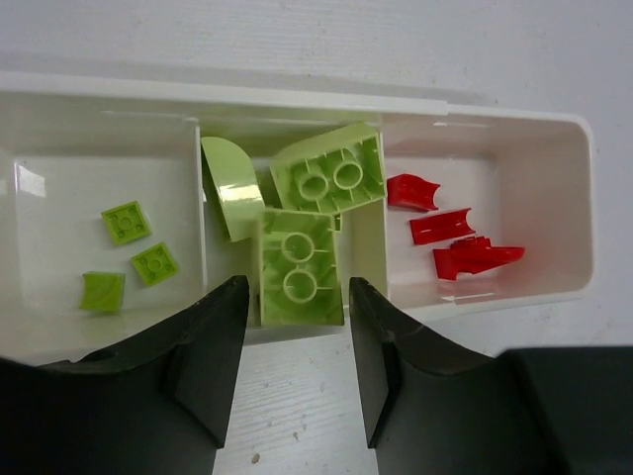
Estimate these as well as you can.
How wide is the small lime-green lego at <126, 223> where the fingers would close on it? Use a full sentence.
To fit around the small lime-green lego at <126, 223>, the fingers should spread 0.6 inches.
How far into the scene is the small green brick at <102, 286>, counting from the camera? Use a full sentence.
The camera's distance to the small green brick at <102, 286> comes out to 6.9 inches.
